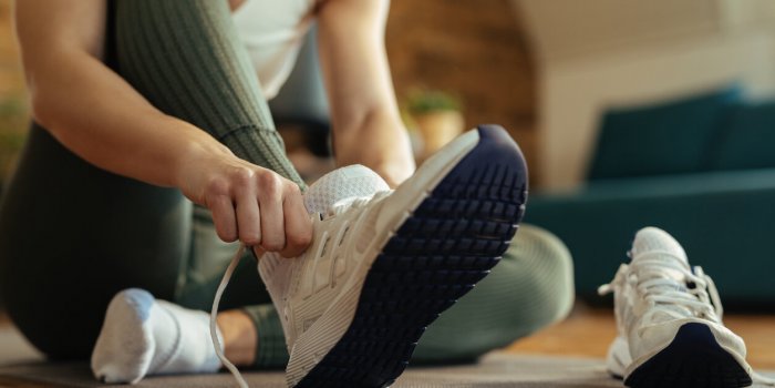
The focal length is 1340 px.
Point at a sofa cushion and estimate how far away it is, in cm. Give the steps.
Pixel: (660, 136)
Opposite edges: (591, 163), (737, 98)
Size in pixels = sqrt((737 - 591)**2 + (163 - 98)**2) = 160 px
Actual size ~ 50.5 cm
Depth = focal length * actual size / size in pixels = 1340 * 50.5 / 160 = 422.9 cm
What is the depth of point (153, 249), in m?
1.666
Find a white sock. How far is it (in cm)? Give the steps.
Pixel: (151, 339)
Opposite edges: (97, 339), (219, 336)
Size in pixels = sqrt((219 - 97)**2 + (339 - 336)**2) = 122 px
Actual size ~ 13.9 cm
Depth = focal length * actual size / size in pixels = 1340 * 13.9 / 122 = 152.7 cm
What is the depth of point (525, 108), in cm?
525.4
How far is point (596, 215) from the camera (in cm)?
360.8
